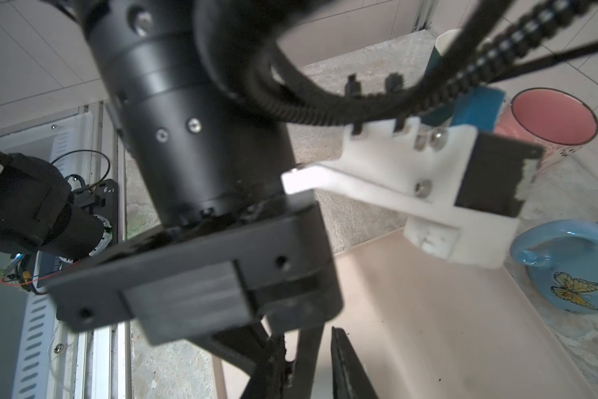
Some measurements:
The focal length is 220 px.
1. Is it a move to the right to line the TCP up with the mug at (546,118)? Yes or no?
Yes
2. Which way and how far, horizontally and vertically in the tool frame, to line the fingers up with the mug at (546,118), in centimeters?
Right 31.0 centimeters / up 6.3 centimeters
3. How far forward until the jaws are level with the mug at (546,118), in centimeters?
~24.4 centimeters
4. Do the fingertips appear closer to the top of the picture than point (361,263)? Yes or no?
No
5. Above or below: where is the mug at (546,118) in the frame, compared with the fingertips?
Above
